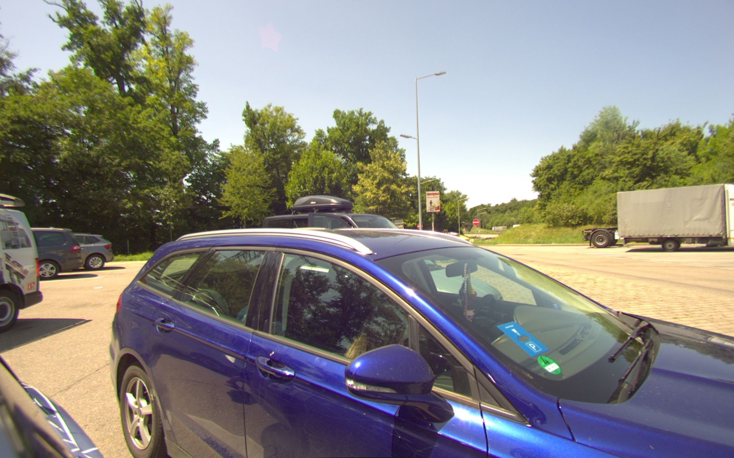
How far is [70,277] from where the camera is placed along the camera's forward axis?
13770 mm

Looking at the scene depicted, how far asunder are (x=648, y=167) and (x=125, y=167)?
4313 centimetres

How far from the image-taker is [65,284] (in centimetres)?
1178

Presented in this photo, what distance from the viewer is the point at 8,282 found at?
19.4 ft

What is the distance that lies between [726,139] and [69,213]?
170 ft

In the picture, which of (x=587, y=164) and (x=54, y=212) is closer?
(x=54, y=212)

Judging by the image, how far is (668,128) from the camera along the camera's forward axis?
40131mm

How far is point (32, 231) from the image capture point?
656 cm

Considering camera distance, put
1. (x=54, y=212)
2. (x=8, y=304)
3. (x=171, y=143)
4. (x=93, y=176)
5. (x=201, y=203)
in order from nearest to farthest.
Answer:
(x=8, y=304) → (x=54, y=212) → (x=93, y=176) → (x=171, y=143) → (x=201, y=203)

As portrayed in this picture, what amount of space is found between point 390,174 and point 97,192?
67.2 ft

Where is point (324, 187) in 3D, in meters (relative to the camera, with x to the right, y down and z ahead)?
(-3.37, -3.57, 34.76)

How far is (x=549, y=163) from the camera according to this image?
1832 inches

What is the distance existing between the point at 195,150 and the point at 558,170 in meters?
41.0

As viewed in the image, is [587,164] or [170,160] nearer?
[170,160]

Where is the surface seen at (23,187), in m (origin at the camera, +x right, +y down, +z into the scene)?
(-18.63, -2.17, 21.04)

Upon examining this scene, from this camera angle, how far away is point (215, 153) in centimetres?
4318

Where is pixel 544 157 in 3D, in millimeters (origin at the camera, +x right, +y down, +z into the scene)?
(24703, -9250, 51360)

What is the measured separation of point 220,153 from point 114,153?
20464mm

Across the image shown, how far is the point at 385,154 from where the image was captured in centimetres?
2486

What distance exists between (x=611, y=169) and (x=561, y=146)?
385 inches

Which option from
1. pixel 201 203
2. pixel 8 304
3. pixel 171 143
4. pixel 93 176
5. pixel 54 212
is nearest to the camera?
pixel 8 304

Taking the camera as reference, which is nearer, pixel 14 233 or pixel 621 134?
pixel 14 233

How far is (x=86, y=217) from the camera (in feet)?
84.0
